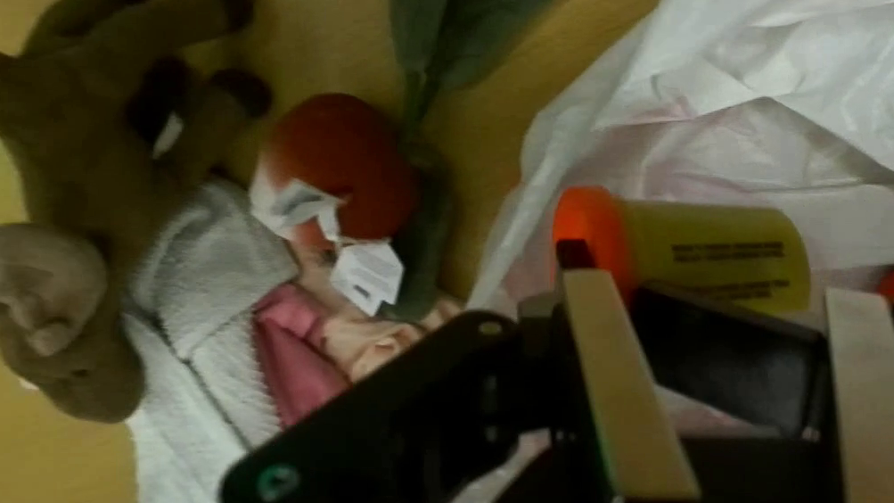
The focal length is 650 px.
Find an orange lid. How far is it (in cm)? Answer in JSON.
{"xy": [586, 218], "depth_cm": 16.2}
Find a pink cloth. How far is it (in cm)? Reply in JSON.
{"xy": [305, 379], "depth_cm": 36.1}
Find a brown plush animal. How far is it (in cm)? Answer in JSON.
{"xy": [36, 272], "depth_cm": 27.8}
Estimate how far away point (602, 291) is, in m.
0.124
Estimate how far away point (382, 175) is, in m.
0.307
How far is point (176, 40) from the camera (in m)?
0.314
